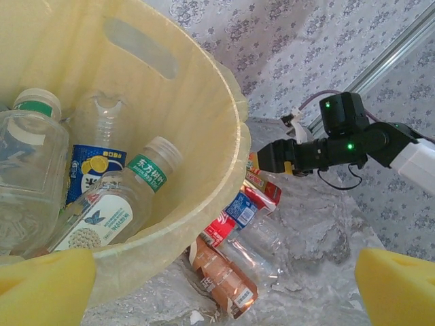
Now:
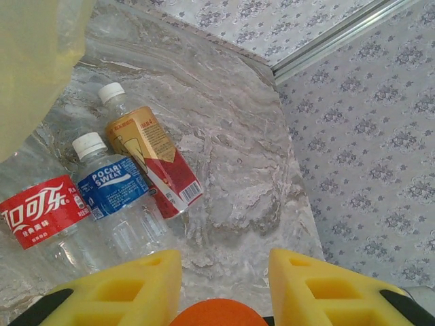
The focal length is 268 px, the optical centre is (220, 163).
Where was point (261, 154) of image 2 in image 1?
[318, 197]
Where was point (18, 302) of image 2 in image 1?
[185, 314]
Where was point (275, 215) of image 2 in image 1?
[344, 246]
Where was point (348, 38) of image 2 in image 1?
[364, 90]
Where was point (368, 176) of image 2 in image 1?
[423, 196]
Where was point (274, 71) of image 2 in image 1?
[311, 129]
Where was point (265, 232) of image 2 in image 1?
[339, 261]
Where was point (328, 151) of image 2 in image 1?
[378, 184]
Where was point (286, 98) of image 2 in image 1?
hidden
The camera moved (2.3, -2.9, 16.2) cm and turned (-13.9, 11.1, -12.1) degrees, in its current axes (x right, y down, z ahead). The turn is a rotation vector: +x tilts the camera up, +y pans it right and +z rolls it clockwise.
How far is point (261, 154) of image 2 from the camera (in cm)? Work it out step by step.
Same point in image 1: (318, 197)
Lens distortion: small
Without the rotation = (318, 197) rotated by (13.9, -11.1, 12.1) degrees = (260, 145)
Shift in y = 145 - 154 = -9 px, too small to triangulate
Depth by eye: about 58.8 cm
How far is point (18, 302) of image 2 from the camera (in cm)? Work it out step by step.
Same point in image 1: (185, 314)
Lens distortion: small
Without the rotation = (185, 314) rotated by (13.9, -11.1, 12.1) degrees = (113, 228)
Shift in x = 113 - 18 = 95 px
Pixels from centre = 113 - 220 = -107 px
Depth = (focal length * move right - pixels from centre * move ahead) / shift = (268 * 2.3 - (-107) * 16.2) / 95 = (616.4 - (-1733.4)) / 95 = 2349.8 / 95 = 24.7 cm
